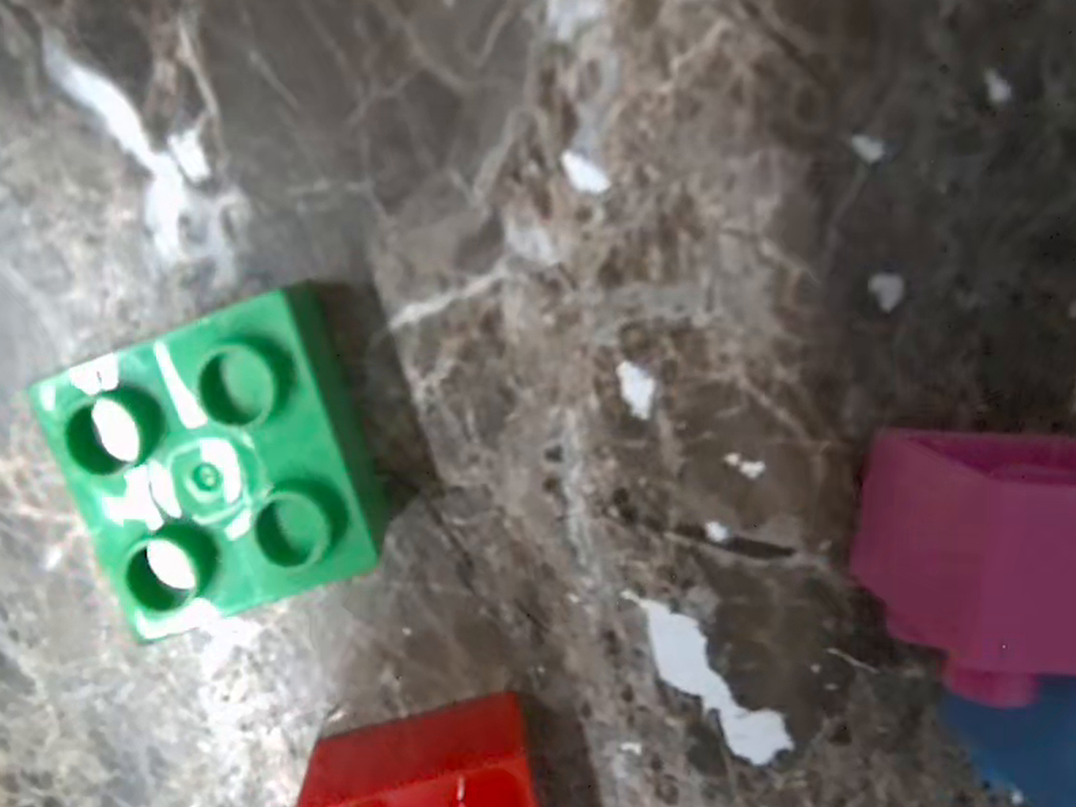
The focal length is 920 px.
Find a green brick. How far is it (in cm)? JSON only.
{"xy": [203, 431], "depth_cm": 10.2}
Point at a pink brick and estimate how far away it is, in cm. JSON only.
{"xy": [1053, 556], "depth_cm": 9.6}
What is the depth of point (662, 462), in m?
0.124
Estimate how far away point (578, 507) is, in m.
0.126
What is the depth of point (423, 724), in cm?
12.9
